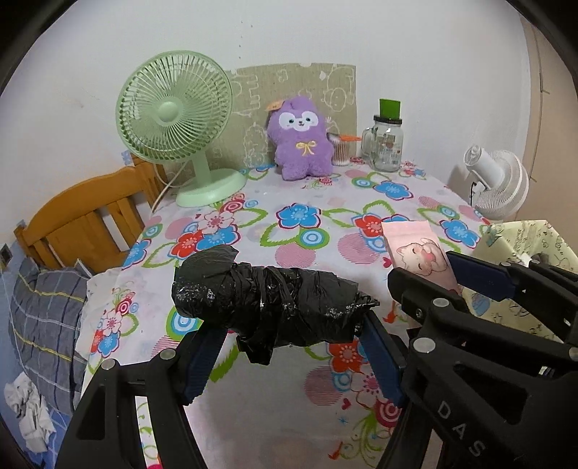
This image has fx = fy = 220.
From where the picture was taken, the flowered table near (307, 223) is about 348 millimeters away.
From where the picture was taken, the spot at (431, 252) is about 120 millimeters away.
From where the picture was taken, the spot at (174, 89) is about 244 millimeters away.
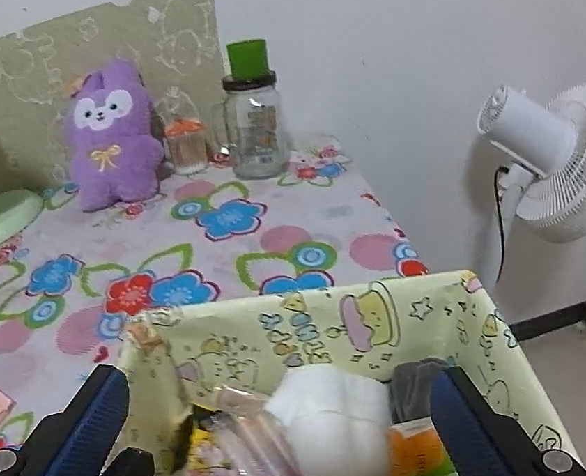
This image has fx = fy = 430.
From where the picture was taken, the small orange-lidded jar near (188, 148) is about 612 millimeters away.
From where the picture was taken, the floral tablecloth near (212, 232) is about 482 millimeters away.
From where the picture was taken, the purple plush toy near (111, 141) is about 541 millimeters away.
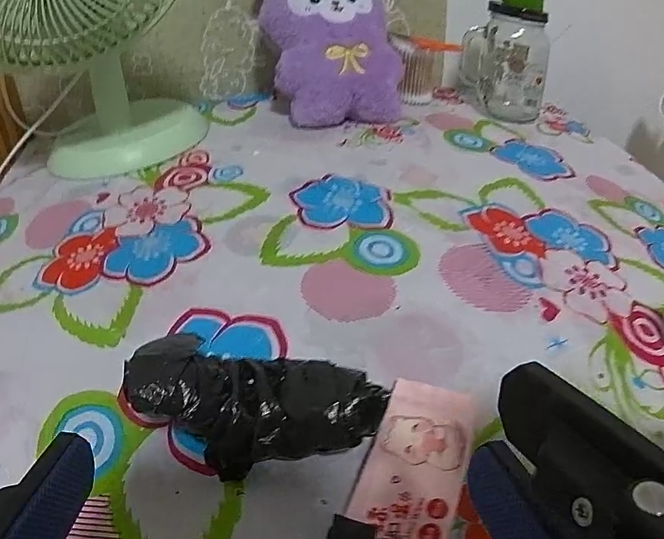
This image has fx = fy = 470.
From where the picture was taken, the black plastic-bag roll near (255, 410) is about 170 millimeters away.
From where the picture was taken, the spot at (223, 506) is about 161 millimeters away.
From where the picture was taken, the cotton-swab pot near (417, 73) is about 513 millimeters away.
